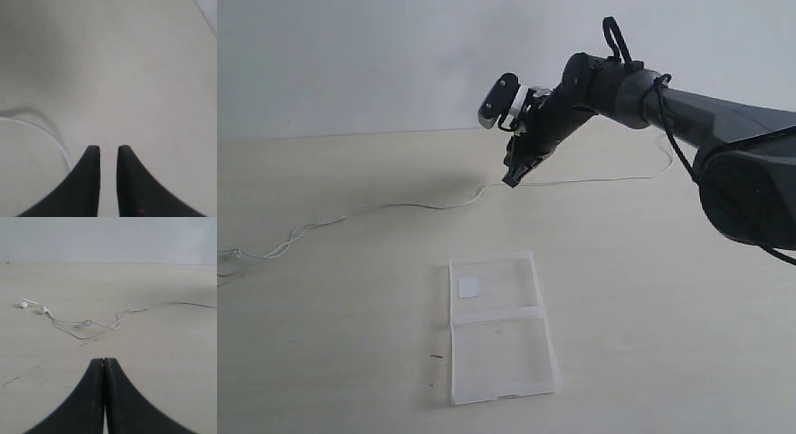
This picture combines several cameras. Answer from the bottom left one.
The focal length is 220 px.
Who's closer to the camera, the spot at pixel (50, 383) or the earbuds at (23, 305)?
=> The spot at pixel (50, 383) is nearer the lens.
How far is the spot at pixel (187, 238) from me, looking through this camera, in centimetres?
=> Somewhere near 62.0 centimetres.
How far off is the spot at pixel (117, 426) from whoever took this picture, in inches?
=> Looks like 2.5 inches.
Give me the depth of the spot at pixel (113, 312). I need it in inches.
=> I'd estimate 18.2 inches.
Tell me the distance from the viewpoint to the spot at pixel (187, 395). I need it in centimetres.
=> That's 31.2 centimetres.
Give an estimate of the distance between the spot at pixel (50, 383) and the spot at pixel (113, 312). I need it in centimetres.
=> Looks like 20.4 centimetres.
